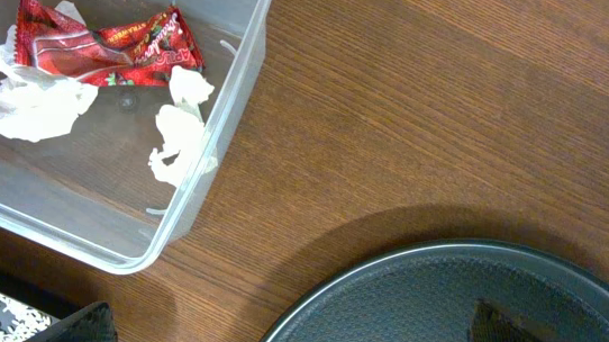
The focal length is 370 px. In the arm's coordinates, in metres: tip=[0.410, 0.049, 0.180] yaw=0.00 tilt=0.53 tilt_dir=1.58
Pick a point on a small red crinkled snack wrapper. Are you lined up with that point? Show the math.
Small red crinkled snack wrapper: at (105, 44)
Where the gripper would land: (294, 251)
Offset right in the picture ≈ -0.140 m
Offset up in the picture ≈ 0.152 m
Picture right, in the arm's axes = (cos(yaw), sin(yaw)) = (cos(0.00), sin(0.00)) = (1.000, 0.000)
Picture up, in the arm's axes = (-sin(yaw), cos(yaw)) = (0.000, 1.000)
Move = offset right × picture right + offset up × picture up = -0.140 × (1.000, 0.000) + 0.152 × (0.000, 1.000) = (-0.140, 0.152) m
Target = tip + move = (0.410, 0.049) + (-0.140, 0.152) = (0.270, 0.201) m
Distance to move = √((-0.140)² + 0.152²) = 0.207 m
Lined up (within 0.02 m)? 0.207 ≥ 0.02, so no
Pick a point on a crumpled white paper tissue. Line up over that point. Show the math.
Crumpled white paper tissue: at (26, 105)
Where the gripper would land: (294, 251)
Offset right in the picture ≈ -0.191 m
Offset up in the picture ≈ 0.104 m
Picture right, in the arm's axes = (cos(yaw), sin(yaw)) = (cos(0.00), sin(0.00)) = (1.000, 0.000)
Picture up, in the arm's axes = (-sin(yaw), cos(yaw)) = (0.000, 1.000)
Move = offset right × picture right + offset up × picture up = -0.191 × (1.000, 0.000) + 0.104 × (0.000, 1.000) = (-0.191, 0.104) m
Target = tip + move = (0.410, 0.049) + (-0.191, 0.104) = (0.219, 0.153) m
Distance to move = √((-0.191)² + 0.104²) = 0.217 m
Already lined up (within 0.02 m)? 0.217 ≥ 0.02, so no
